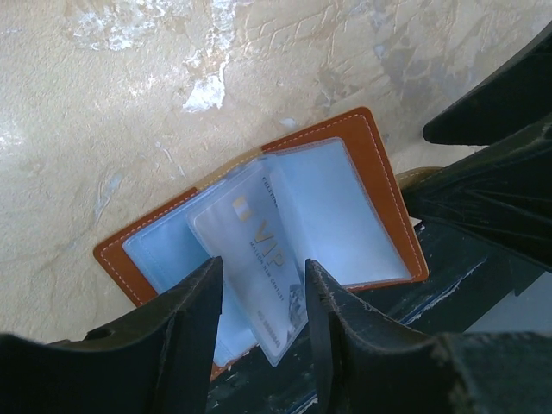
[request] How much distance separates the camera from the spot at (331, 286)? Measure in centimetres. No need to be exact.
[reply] approximately 11 centimeters
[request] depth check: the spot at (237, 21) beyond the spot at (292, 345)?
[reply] nope
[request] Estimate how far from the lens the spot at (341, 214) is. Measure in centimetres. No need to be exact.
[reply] approximately 17 centimeters
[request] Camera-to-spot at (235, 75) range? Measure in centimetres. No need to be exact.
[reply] approximately 17 centimeters
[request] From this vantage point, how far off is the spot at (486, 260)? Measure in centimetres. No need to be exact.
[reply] approximately 28 centimeters
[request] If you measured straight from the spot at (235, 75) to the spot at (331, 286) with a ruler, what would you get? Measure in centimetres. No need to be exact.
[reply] approximately 12 centimeters
